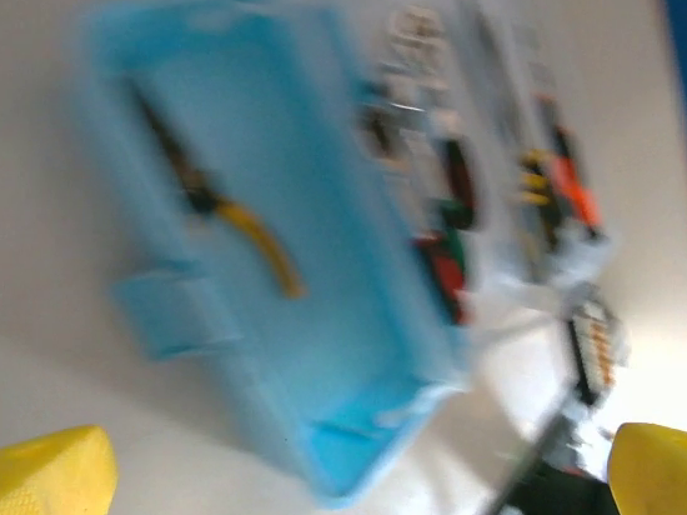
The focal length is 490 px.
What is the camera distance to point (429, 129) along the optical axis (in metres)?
0.31

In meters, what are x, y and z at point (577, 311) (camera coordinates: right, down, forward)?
(0.280, 0.065, 0.577)

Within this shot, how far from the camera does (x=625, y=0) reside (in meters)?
0.55

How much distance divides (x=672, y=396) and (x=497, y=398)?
1.309ft

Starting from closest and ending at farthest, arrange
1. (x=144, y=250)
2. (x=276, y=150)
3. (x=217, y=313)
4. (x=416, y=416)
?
(x=217, y=313) → (x=144, y=250) → (x=416, y=416) → (x=276, y=150)

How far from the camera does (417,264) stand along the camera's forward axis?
29.7 cm

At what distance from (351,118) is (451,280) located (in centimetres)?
11.5

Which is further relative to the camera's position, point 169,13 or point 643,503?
point 169,13

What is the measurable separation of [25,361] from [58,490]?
18.6 cm

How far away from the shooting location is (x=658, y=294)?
0.65m

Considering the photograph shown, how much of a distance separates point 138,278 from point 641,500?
0.751 feet

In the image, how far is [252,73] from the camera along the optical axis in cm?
32.6

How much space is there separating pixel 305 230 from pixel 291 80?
106mm

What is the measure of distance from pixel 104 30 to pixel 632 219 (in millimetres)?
646

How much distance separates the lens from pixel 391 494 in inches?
14.85

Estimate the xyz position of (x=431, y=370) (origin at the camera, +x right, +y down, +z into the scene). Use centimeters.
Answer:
(5.3, 6.8, 29.1)

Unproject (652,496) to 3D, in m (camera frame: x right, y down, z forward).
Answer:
(0.052, 0.040, 0.079)

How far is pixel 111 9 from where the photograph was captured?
0.20 metres

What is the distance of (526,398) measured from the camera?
517 millimetres

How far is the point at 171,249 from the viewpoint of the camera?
0.22 metres

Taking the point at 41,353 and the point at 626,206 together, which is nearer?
the point at 41,353

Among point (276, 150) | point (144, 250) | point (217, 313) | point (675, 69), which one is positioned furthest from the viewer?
point (675, 69)
